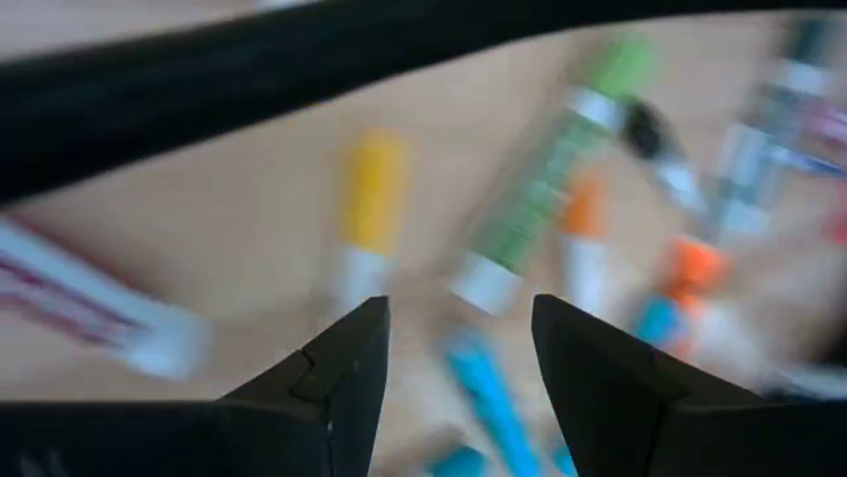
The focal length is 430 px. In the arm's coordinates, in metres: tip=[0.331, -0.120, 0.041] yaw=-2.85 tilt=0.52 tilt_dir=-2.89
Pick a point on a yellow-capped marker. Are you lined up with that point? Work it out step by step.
Yellow-capped marker: pixel (367, 213)
Going straight down, the gripper lands at: (385, 253)
Gap right in the picture ≈ -0.007 m
Gap up in the picture ≈ 0.016 m
Picture right, in the arm's axes = (cos(yaw), sin(yaw)) = (cos(-2.85), sin(-2.85)) = (-0.958, -0.287)
Picture up, in the arm's axes = (-sin(yaw), cos(yaw)) = (0.287, -0.958)
Move = gap right × picture right + gap up × picture up = -0.007 × (-0.958, -0.287) + 0.016 × (0.287, -0.958) = (0.011, -0.013) m
New position = tip + move = (0.331, -0.120) + (0.011, -0.013) = (0.342, -0.133) m
Distance to move = √(0.011² + (-0.013)²) = 0.017 m
Lined up (within 0.02 m)? 0.017 < 0.02, so yes
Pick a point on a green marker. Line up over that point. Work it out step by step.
Green marker: pixel (549, 187)
Going straight down, the gripper lands at: (385, 253)
Gap right in the picture ≈ 0.062 m
Gap up in the picture ≈ 0.018 m
Picture right, in the arm's axes = (cos(yaw), sin(yaw)) = (cos(-2.85), sin(-2.85)) = (-0.958, -0.287)
Picture up, in the arm's axes = (-sin(yaw), cos(yaw)) = (0.287, -0.958)
Move = gap right × picture right + gap up × picture up = 0.062 × (-0.958, -0.287) + 0.018 × (0.287, -0.958) = (-0.054, -0.035) m
New position = tip + move = (0.331, -0.120) + (-0.054, -0.035) = (0.277, -0.155) m
Distance to move = √((-0.054)² + (-0.035)²) = 0.064 m
Lined up to begin with (within 0.02 m)? 0.064 ≥ 0.02, so no
